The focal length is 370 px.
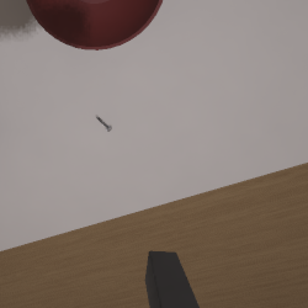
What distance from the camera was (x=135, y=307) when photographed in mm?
2090

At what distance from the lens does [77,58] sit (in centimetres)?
35.9

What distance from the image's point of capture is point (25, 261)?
5.573ft

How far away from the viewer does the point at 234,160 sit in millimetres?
484

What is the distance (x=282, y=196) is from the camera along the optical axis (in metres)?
1.54

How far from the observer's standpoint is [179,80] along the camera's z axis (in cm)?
39.4

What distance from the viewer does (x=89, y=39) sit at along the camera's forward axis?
314mm

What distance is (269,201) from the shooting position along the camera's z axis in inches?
61.05

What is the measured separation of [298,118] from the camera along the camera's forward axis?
0.45 metres
